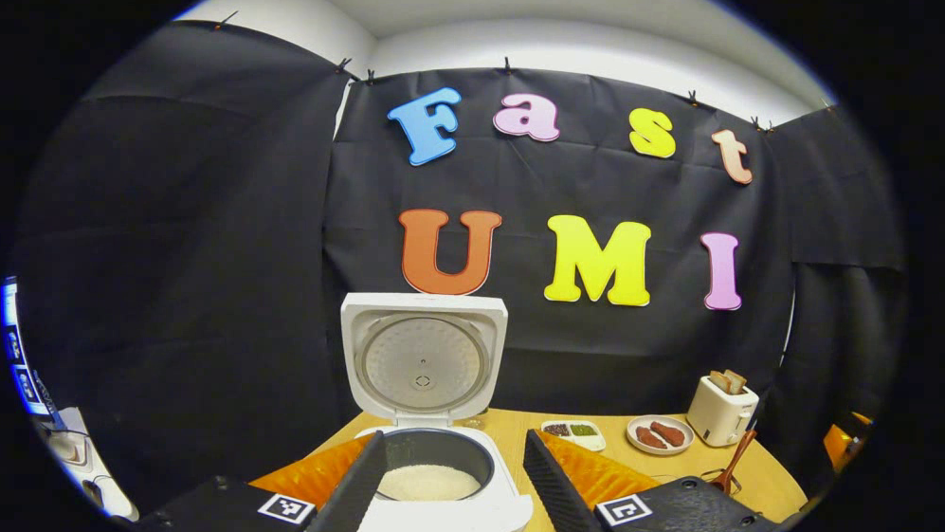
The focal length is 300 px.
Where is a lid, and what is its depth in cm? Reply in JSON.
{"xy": [423, 361], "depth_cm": 42.2}
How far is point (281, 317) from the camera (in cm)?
74.0
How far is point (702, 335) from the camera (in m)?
0.751
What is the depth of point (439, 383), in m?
0.439
